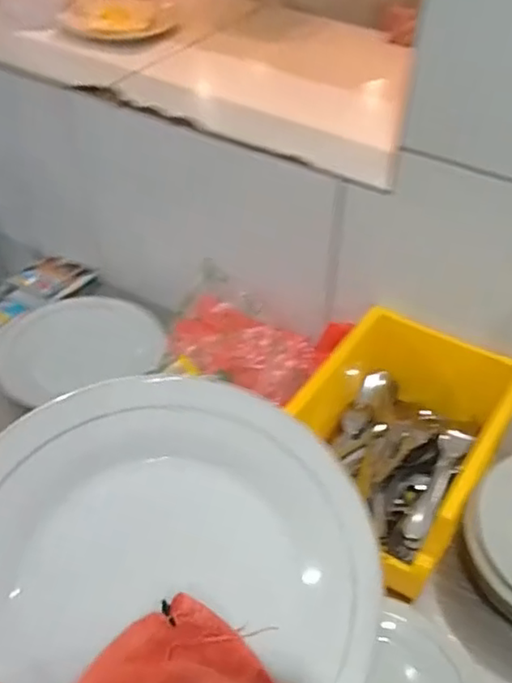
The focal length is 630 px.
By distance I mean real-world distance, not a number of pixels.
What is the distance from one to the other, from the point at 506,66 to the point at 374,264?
22.3 centimetres

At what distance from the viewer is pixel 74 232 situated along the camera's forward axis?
1.082 m

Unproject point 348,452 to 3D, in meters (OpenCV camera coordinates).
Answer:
(0.110, 0.137, 0.733)

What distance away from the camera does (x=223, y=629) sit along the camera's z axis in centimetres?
30.4

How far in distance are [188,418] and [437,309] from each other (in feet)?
1.625

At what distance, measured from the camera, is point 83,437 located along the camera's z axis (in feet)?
1.009

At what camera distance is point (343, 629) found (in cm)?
31.2

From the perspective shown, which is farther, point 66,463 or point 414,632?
point 414,632

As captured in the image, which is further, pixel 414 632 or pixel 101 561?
pixel 414 632

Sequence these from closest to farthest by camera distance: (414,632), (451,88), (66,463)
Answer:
1. (66,463)
2. (414,632)
3. (451,88)

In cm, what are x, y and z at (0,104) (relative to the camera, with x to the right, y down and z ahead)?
(-36.5, -31.9, 103.9)

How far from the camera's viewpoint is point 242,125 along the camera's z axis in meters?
0.791

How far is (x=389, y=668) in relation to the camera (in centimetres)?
56.2

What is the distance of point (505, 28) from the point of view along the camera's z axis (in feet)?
2.018

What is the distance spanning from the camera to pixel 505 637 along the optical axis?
628 millimetres

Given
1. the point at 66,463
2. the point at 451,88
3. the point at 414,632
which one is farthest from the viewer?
the point at 451,88

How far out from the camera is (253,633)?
0.312 m

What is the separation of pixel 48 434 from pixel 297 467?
0.411 ft

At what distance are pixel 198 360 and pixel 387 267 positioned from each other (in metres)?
0.273

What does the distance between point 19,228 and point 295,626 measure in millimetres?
966

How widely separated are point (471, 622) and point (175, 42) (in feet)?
2.863

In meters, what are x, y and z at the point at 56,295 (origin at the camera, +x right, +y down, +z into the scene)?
(-0.311, -0.056, 1.052)

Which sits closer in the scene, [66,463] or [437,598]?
[66,463]
